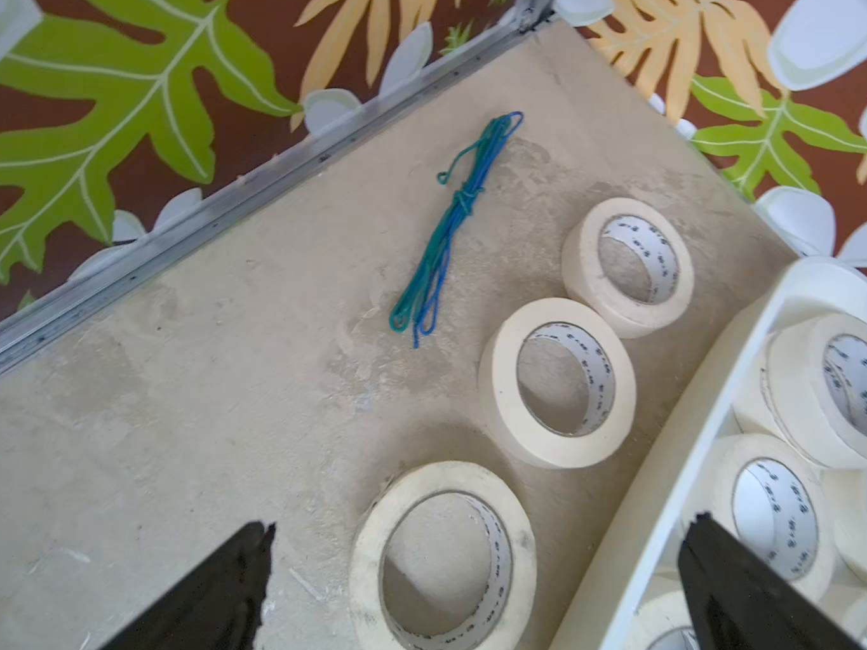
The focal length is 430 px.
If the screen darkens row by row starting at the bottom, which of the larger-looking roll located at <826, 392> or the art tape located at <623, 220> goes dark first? The larger-looking roll
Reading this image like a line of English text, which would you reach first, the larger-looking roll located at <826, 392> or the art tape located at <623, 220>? The art tape
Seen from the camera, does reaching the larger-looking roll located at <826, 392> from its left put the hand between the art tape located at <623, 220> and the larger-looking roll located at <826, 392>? Yes
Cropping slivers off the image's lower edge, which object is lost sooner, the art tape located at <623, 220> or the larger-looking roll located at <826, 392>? The larger-looking roll
